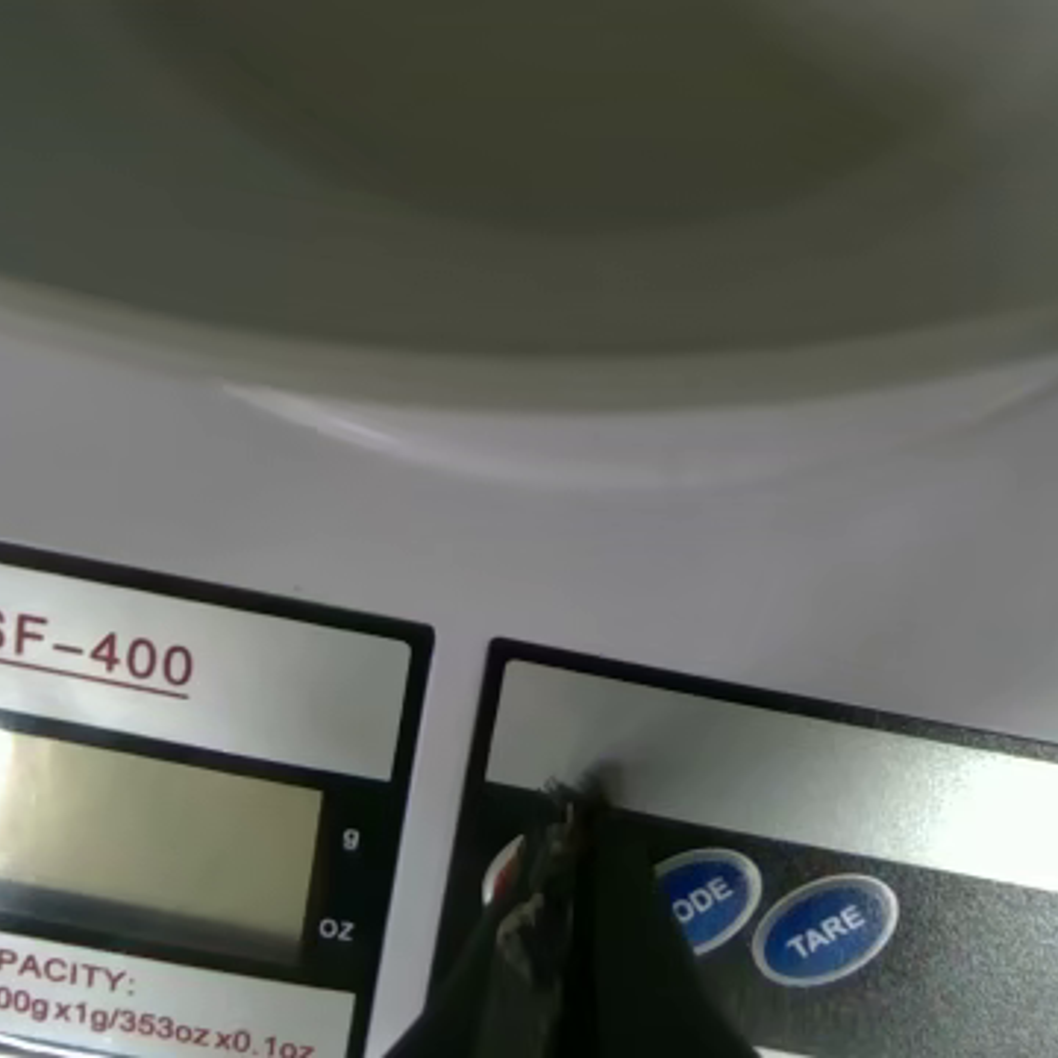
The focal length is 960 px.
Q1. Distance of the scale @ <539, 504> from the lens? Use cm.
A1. ~9.3 cm

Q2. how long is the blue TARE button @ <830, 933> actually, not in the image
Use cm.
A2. ~1.6 cm

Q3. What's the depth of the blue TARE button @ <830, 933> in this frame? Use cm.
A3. ~9.9 cm

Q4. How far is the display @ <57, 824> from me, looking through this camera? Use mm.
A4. ~99 mm

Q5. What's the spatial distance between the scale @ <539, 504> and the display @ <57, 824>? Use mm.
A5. ~61 mm

